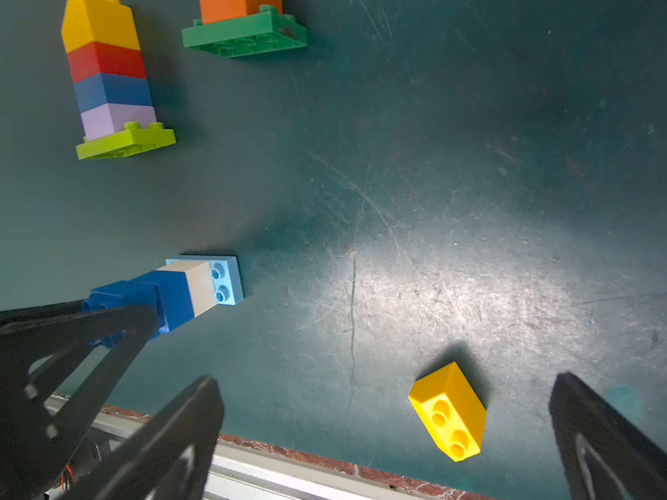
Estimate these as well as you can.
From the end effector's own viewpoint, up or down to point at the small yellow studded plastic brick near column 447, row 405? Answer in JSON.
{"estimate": "down"}
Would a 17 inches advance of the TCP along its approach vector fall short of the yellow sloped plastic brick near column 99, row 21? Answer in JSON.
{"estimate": false}
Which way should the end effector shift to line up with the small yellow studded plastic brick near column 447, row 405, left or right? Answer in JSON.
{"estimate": "right"}
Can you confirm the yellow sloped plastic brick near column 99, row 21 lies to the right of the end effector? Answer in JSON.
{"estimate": false}
